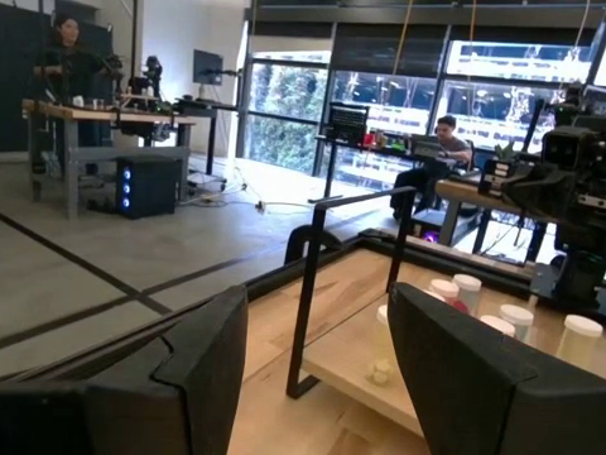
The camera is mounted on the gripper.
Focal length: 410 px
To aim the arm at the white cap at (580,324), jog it 25 cm to the right and 14 cm down.
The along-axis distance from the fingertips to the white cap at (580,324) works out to 21 cm.
